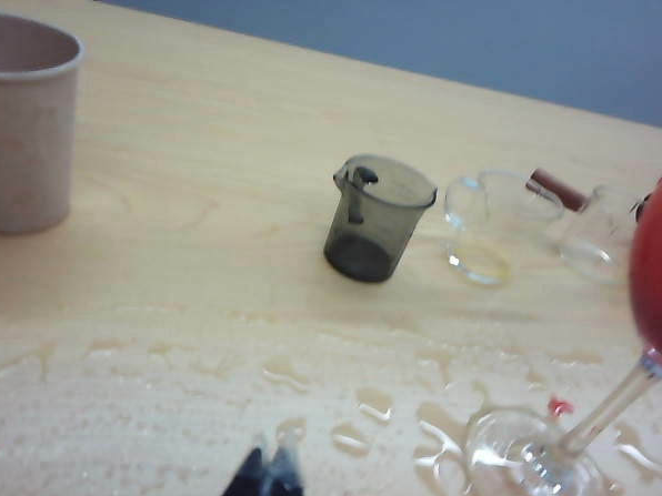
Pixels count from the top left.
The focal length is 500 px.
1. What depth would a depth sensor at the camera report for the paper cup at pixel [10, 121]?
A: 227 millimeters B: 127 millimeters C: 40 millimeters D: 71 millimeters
A
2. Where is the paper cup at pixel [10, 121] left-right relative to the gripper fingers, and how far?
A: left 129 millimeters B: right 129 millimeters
A
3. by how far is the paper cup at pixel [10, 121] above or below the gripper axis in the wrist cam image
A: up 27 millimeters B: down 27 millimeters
A
